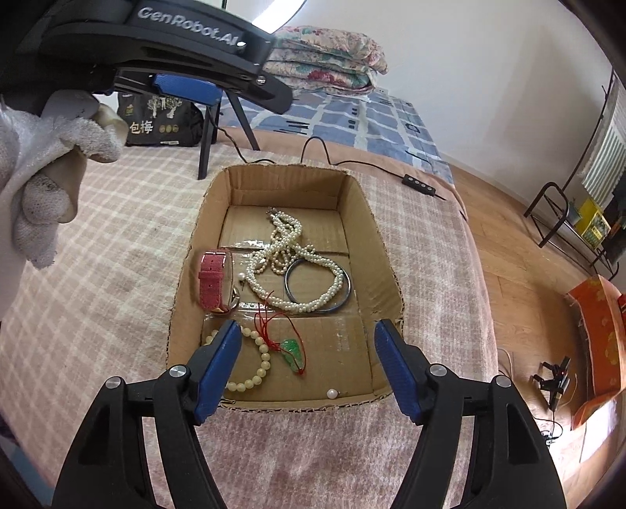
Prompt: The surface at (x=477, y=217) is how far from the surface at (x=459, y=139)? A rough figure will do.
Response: About 0.61 m.

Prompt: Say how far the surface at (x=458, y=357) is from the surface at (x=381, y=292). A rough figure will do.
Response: Best guess: 0.13 m.

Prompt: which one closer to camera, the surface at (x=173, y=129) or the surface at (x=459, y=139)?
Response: Looks like the surface at (x=173, y=129).

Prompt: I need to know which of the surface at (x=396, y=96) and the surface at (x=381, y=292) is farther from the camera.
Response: The surface at (x=396, y=96) is more distant.

